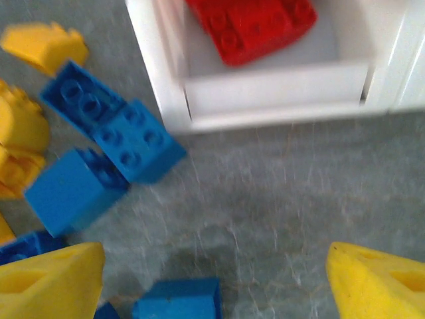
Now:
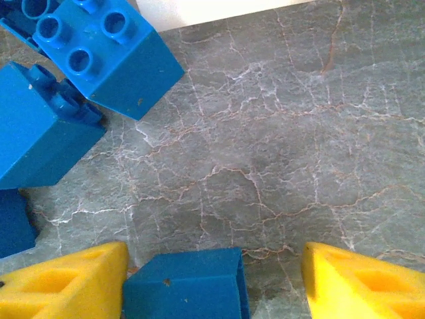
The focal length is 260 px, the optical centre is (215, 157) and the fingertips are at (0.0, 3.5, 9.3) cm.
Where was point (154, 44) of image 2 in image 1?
[172, 147]
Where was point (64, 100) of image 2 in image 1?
[106, 174]
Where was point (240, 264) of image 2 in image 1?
[217, 289]
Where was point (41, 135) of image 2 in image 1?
[91, 199]
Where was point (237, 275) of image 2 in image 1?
[214, 296]
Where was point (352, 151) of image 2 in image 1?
[299, 214]
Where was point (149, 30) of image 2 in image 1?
[171, 142]
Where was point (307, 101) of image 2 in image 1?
[270, 177]
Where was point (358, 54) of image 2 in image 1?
[304, 148]
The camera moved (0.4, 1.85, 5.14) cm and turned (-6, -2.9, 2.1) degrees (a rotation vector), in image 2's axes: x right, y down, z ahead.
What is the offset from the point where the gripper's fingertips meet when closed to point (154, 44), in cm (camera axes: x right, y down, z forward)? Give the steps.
In image 1: (172, 147)
Lens distortion: small
Corrected for the turn = (172, 147) rotated by (6, 2.9, -2.1) degrees = (184, 121)
Parallax in y = 121 - 44 = 77 px
Pixels from centre = 121 - 157 = -36 px
Depth = (focal length * move down - pixels from centre * move ahead) / parallax = (260 * 1.85 - (-36) * 5.14) / 77 = (481 - (-185.04)) / 77 = 666.04 / 77 = 8.6 cm
Right of the camera = (x - centre x) * depth / focal length = (154 - 215) * 8.6 / 260 = -2.0 cm
Down from the camera = (y - centre y) * depth / focal length = (44 - 157) * 8.6 / 260 = -3.7 cm
Offset = (right, down, depth) - fingertips = (-2.0, -3.7, 8.6) - (0.0, 3.5, 9.3) = (-2.0, -7.2, -0.7) cm
Is that point where the fingertips would close? no
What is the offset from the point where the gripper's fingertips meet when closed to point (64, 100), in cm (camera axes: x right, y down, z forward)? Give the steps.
In image 1: (106, 174)
Lens distortion: small
Corrected for the turn = (106, 174) rotated by (6, 2.9, -2.1) degrees = (122, 150)
Parallax in x = 122 - 64 = 58 px
Pixels from centre = 122 - 215 = -93 px
Depth = (focal length * move right - pixels from centre * move ahead) / parallax = (260 * 0.4 - (-93) * 5.14) / 58 = (104 - (-478.02)) / 58 = 582.02 / 58 = 10.0 cm
Right of the camera = (x - centre x) * depth / focal length = (64 - 215) * 10.0 / 260 = -5.8 cm
Down from the camera = (y - centre y) * depth / focal length = (100 - 157) * 10.0 / 260 = -2.2 cm
Offset = (right, down, depth) - fingertips = (-5.8, -2.2, 10.0) - (0.0, 3.5, 9.3) = (-5.8, -5.7, 0.7) cm
Is that point where the fingertips would close? no
